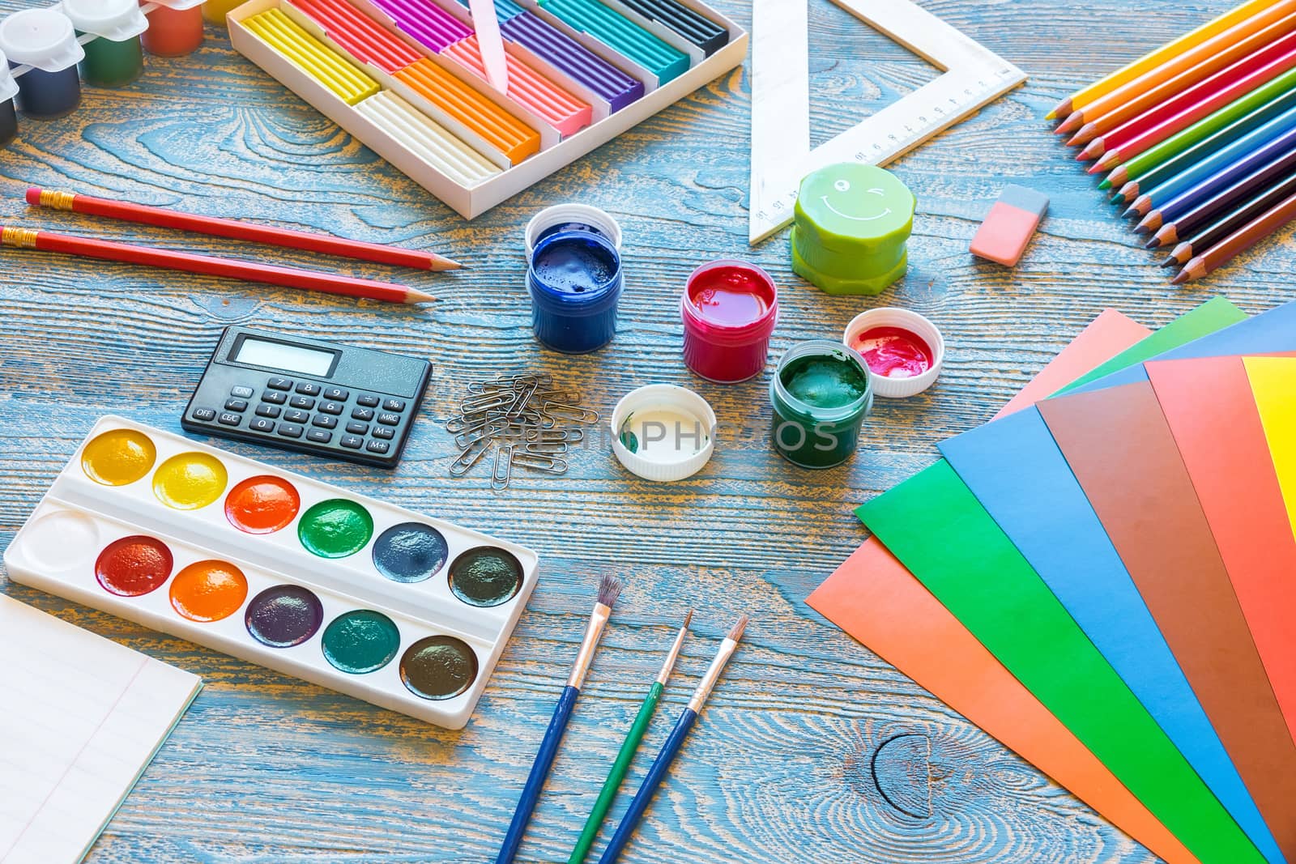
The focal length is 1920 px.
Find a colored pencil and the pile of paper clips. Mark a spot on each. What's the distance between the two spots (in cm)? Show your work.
Colored pencil: at (237, 229), depth: about 80.6 cm
Pile of paper clips: at (517, 427), depth: about 75.6 cm
Gap across the image: about 14.6 cm
Depth gap = 80.6 - 75.6 = 5.0 cm
Distance = sqrt(gap across the image^2 + depth gap^2) = sqrt(14.6^2 + 5.0^2) = 15.4 cm
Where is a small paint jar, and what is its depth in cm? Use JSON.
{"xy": [820, 403], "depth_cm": 74.0}
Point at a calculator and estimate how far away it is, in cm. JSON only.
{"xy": [310, 397], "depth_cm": 75.7}
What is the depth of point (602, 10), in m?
0.86
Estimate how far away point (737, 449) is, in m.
0.75
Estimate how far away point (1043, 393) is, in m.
0.77
